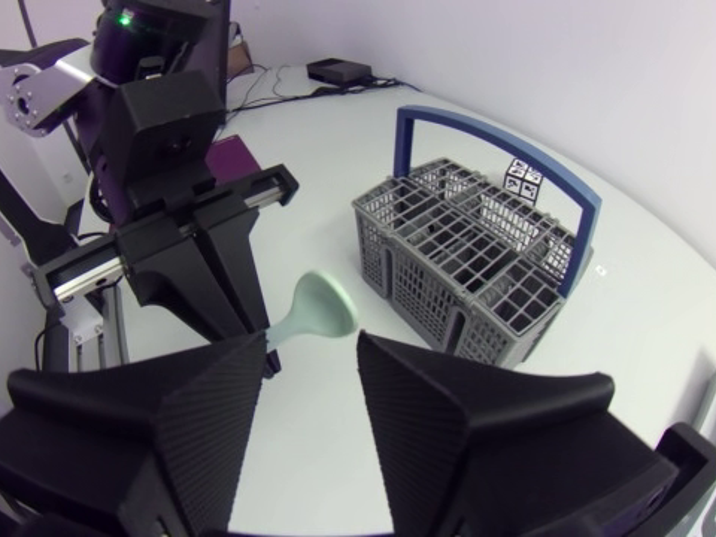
The estimated depth of the point at (569, 57) from the camera is 48.8 cm.
Going straight from the point at (124, 239) to the point at (184, 291) covers 3.7 cm.
As the crow flies, the point at (434, 173) to the point at (415, 200) is 5.4 cm.
A straight line from the point at (588, 199) to the point at (569, 57) would be 55.1 cm long.
